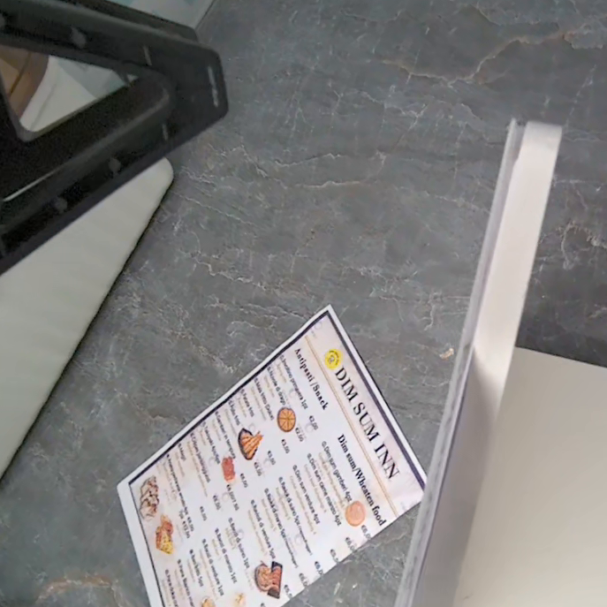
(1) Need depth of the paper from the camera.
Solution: ~0.388 m.
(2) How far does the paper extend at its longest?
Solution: ~0.208 m.
